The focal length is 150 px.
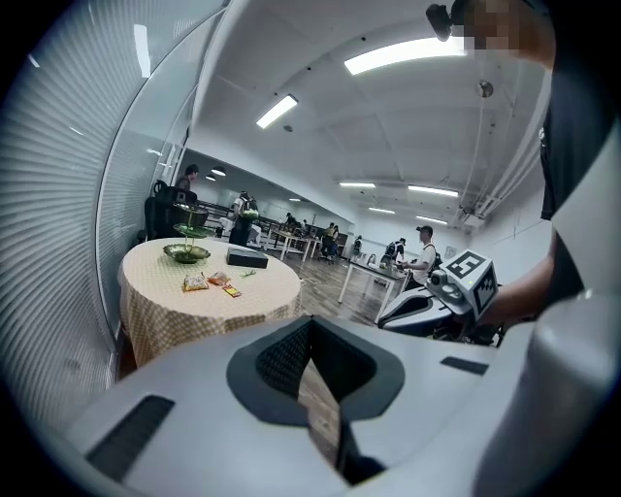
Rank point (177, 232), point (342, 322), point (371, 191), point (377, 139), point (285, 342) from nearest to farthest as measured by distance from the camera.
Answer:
point (285, 342), point (342, 322), point (177, 232), point (377, 139), point (371, 191)

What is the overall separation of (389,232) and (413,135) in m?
3.871

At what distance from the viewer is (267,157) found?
153.03 inches

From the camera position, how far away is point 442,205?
4.056 metres

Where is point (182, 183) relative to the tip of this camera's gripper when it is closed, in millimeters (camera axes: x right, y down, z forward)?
(-2016, -1008, 1678)

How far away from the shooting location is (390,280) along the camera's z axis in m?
1.936

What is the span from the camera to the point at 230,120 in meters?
2.859

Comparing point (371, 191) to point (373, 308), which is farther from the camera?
point (371, 191)

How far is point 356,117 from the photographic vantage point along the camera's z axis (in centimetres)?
251.7

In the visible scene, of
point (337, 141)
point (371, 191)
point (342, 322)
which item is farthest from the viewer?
point (371, 191)

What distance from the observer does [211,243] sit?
3.470 feet

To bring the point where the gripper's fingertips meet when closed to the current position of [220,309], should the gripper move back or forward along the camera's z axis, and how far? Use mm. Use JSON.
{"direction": "forward", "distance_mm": 305}

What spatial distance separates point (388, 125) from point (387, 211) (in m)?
3.656

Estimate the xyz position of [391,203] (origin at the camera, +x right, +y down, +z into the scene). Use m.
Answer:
(3.426, -1.712, 5.553)

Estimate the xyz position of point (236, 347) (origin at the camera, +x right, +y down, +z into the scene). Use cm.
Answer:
(-3.4, 4.8, 5.5)

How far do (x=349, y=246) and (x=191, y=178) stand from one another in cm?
548.2

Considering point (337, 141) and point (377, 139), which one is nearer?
point (377, 139)

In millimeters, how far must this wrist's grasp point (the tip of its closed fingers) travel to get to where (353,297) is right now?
3050

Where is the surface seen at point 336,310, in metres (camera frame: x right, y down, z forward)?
(0.413, 1.033, 2.148)

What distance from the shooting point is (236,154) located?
3334 mm

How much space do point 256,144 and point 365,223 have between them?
4.884 m

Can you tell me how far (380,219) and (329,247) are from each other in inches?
97.07

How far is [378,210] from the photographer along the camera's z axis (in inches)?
221.11

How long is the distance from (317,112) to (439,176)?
142.43 inches

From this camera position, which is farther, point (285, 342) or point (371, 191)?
point (371, 191)

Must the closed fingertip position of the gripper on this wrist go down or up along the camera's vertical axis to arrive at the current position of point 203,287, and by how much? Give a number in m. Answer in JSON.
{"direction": "down", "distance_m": 0.113}

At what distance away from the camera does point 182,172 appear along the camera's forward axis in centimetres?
277.4
